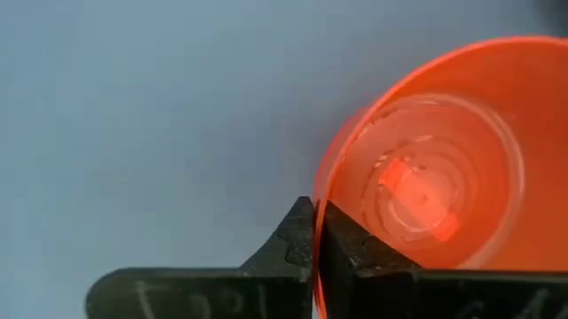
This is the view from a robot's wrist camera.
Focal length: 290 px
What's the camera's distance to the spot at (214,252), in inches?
The depth is 5.8 in.
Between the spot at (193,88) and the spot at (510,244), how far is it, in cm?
That's roughly 16.5 cm.
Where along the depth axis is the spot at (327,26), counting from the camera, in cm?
The depth is 12.8 cm.
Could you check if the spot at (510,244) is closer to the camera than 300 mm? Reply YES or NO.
YES
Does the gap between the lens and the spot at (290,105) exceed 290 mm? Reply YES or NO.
NO
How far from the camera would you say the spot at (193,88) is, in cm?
Estimated at 13.6 cm.
